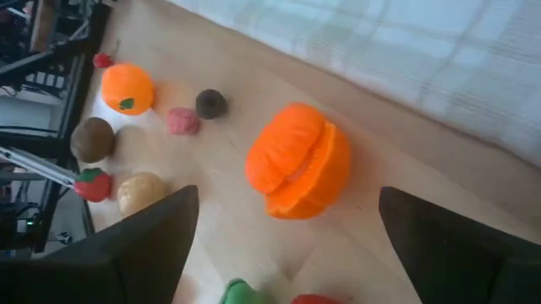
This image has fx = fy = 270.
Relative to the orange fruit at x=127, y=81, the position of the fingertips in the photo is lower.
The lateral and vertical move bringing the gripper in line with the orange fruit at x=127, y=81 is 15.6 centimetres left and 2.3 centimetres up.
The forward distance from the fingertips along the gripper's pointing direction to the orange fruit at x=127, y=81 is 18.8 centimetres.
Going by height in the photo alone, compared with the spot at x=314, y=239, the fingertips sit higher.
